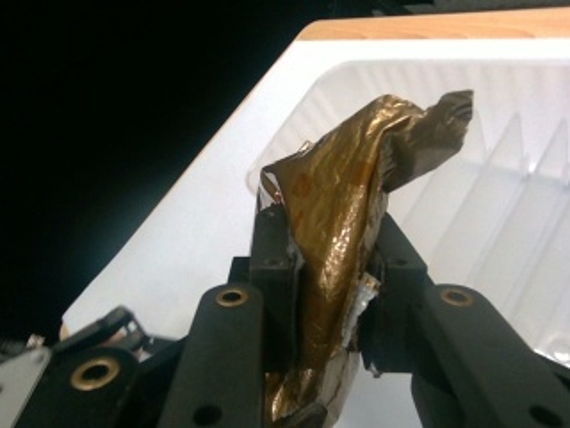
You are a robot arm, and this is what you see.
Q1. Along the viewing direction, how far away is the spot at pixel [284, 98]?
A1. Somewhere near 50.1 centimetres.

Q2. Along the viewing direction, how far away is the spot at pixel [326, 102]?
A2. Somewhere near 32.0 centimetres.

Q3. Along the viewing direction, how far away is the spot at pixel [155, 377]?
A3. Somewhere near 6.5 centimetres.

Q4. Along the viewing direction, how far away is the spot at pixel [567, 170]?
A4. Somewhere near 24.4 centimetres.

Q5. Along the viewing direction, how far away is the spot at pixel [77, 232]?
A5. Somewhere near 49.7 centimetres.

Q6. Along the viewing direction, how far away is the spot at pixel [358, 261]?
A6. Somewhere near 8.2 centimetres.

